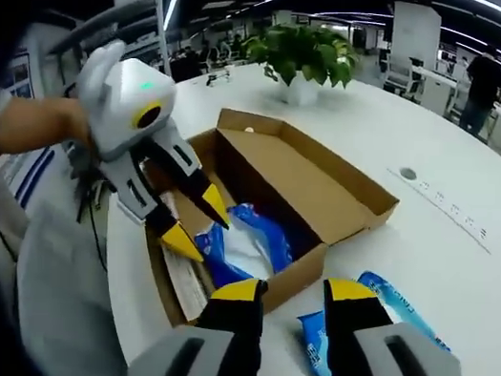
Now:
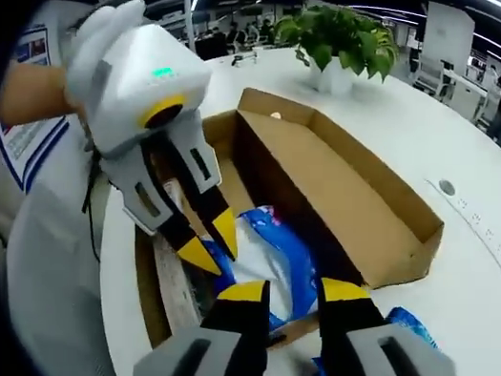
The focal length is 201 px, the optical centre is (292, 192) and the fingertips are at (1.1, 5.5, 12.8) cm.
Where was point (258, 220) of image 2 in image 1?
[241, 213]
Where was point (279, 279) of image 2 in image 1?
[262, 255]
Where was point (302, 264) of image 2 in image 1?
[279, 242]
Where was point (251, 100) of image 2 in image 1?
[227, 119]
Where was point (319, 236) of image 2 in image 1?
[290, 218]
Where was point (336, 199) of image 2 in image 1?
[301, 191]
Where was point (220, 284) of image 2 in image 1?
[214, 266]
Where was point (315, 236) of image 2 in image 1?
[287, 219]
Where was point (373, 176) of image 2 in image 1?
[335, 171]
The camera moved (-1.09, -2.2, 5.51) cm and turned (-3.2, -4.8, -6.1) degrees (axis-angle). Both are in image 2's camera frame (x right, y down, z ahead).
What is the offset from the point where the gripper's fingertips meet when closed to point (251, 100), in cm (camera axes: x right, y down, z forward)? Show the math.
In image 1: (227, 119)
Lens distortion: small
Without the rotation = (227, 119) rotated by (3.2, 4.8, 6.1) degrees = (253, 102)
Shift in x = 253 - 251 = 2 px, too small to triangulate
Depth by eye ≈ 29.1 cm
Right of the camera ≈ -6.5 cm
Down from the camera ≈ -14.5 cm
From the fingertips = (right, down, depth) - fingertips = (-6.5, -14.5, 29.1) - (1.1, 5.5, 12.8) = (-7.6, -20.0, 16.3) cm
Between the fingers? no
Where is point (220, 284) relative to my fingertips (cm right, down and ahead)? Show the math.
In image 1: (214, 266)
Lens distortion: too large to triangulate
Depth by eye ≈ 15.6 cm
Right of the camera ≈ -6.3 cm
Down from the camera ≈ 8.2 cm
From the fingertips = (right, down, depth) - fingertips = (-6.3, 8.2, 15.6) - (1.1, 5.5, 12.8) = (-7.4, 2.7, 2.8) cm
Between the fingers? no
